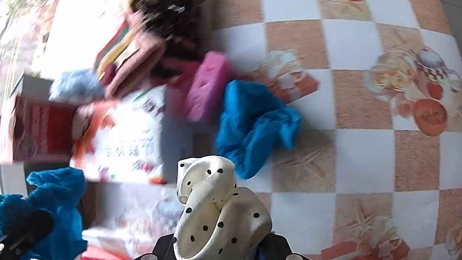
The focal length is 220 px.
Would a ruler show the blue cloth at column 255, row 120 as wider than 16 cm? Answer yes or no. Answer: no
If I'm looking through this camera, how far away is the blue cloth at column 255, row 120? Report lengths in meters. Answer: 0.187 m
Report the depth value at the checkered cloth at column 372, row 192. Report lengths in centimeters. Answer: 18.5 cm
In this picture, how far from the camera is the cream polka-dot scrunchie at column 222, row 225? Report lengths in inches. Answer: 3.4 in
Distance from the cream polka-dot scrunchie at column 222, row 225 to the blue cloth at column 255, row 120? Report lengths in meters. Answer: 0.120 m
